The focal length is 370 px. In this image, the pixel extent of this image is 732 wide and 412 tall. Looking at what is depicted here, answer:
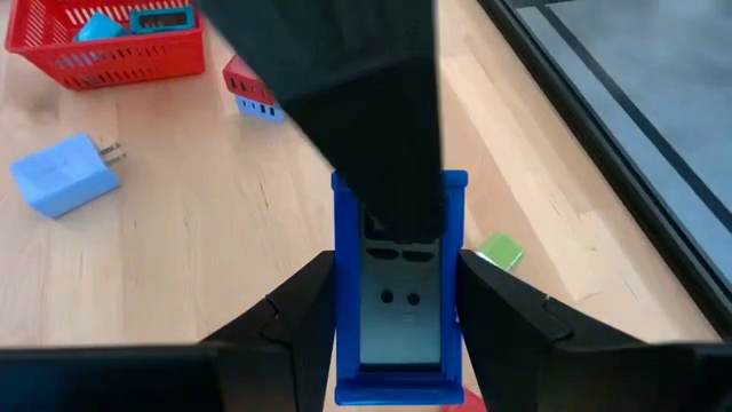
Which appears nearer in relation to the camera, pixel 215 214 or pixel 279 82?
pixel 279 82

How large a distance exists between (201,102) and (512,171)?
1.004 ft

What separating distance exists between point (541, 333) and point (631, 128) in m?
1.916

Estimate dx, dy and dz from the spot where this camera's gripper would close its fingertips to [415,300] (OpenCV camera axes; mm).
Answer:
(4, 8, -8)

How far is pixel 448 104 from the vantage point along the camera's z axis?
38.6 centimetres

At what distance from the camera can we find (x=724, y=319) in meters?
0.291

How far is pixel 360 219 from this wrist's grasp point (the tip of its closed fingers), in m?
0.021

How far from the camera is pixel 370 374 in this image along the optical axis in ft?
0.335

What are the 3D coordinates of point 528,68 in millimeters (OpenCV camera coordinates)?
(187, -154, 418)

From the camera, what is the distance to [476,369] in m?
0.089

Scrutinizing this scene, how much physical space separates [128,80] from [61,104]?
6.2 cm

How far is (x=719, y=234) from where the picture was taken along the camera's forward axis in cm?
136.3

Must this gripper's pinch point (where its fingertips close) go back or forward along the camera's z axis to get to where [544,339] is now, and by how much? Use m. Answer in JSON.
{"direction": "back", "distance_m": 0.049}

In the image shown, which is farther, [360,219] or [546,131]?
[546,131]

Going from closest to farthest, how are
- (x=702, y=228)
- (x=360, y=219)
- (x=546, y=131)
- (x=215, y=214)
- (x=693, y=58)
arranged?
(x=360, y=219) → (x=215, y=214) → (x=546, y=131) → (x=702, y=228) → (x=693, y=58)

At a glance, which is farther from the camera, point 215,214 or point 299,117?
point 215,214

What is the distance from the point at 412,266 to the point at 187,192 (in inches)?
10.52

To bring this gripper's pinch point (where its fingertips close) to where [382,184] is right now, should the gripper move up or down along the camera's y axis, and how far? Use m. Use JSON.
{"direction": "up", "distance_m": 0.022}

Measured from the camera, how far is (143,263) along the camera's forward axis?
280 millimetres

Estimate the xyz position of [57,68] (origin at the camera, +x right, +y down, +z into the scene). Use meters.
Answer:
(-0.264, -0.117, 0.317)

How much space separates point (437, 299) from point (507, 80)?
37.6 cm

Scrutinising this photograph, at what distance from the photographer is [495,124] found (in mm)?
378

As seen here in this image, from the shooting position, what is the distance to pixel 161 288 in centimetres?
27.3

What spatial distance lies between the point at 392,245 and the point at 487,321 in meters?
0.031

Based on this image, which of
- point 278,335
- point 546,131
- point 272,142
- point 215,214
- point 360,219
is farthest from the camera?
point 546,131

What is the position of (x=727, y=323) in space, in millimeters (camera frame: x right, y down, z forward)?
(286, 94, 290)

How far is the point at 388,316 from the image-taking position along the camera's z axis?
0.333 ft
